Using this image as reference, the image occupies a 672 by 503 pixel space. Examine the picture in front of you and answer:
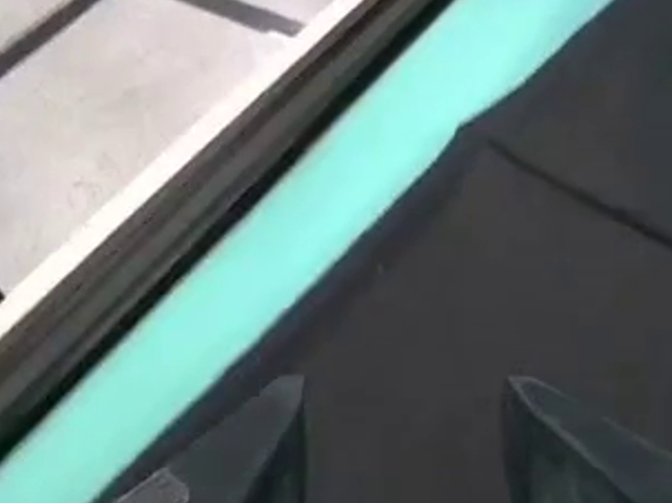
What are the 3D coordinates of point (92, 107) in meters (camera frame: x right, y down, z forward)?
(-0.566, -0.334, 1.684)

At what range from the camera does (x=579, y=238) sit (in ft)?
0.803

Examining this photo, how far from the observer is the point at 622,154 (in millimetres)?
266

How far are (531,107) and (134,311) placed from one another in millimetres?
170

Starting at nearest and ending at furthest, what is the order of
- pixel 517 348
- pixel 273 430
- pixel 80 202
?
pixel 273 430, pixel 517 348, pixel 80 202

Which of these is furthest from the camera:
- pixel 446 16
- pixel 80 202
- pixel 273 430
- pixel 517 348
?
pixel 80 202

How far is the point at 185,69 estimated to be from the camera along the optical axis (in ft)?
5.745

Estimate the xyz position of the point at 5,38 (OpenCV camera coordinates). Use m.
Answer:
(-0.854, -0.549, 1.877)

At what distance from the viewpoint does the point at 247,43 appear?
1797 mm

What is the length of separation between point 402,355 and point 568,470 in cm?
14.5

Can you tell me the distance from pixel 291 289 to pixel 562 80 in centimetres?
14.4

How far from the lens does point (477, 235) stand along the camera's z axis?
25.0 centimetres

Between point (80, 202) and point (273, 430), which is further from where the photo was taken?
point (80, 202)

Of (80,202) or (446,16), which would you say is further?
(80,202)

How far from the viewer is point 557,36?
312 mm

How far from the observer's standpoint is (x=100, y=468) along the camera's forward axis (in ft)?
0.679

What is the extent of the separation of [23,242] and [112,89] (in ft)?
1.531

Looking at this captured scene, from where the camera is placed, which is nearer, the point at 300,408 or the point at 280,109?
the point at 300,408

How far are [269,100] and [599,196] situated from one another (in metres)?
0.132

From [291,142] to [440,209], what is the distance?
6.6 centimetres

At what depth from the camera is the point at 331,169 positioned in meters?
0.276

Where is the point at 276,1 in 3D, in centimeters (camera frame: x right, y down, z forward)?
(-15.6, -65.2, 190.6)

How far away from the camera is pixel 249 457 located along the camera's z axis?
76mm
